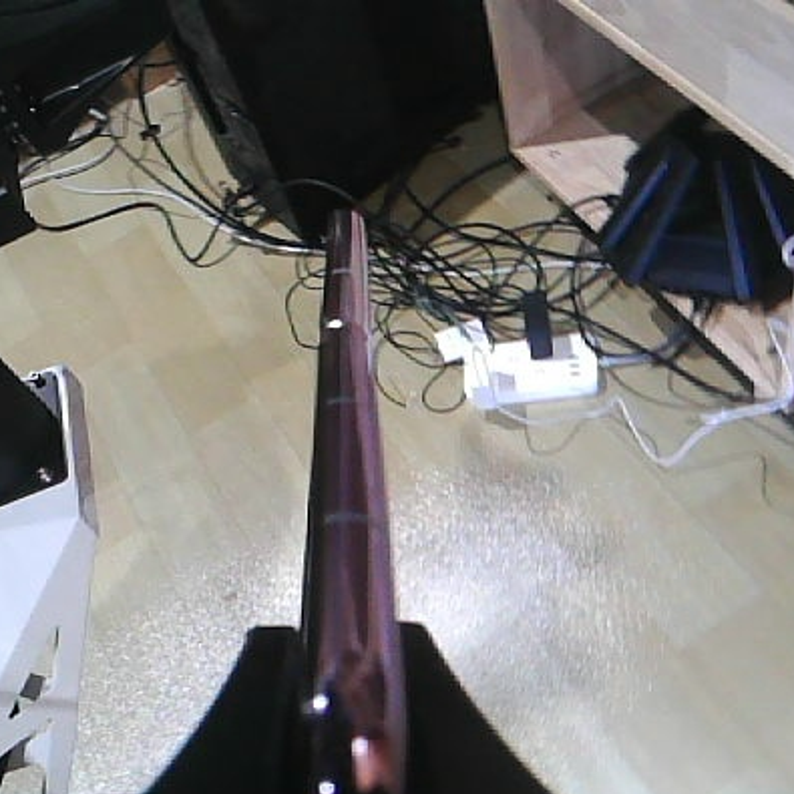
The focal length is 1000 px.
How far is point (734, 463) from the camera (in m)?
1.257
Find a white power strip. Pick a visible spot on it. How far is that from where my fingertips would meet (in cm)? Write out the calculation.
Where the fingertips would meet: at (341, 702), depth ≈ 12.0 cm
White power strip: at (503, 372), depth ≈ 138.0 cm
Ahead = object depth − fingertip depth = 138.0 − 12.0 = 126.0 cm
Right of the fingertips ≈ 22.5 cm
Down from the fingertips ≈ -14.2 cm
Distance = √(ahead² + right² + down²) = √(126.0² + 22.5² + (-14.2)²) = 128.8 cm
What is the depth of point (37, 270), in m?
1.773
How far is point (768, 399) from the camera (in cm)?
127.7
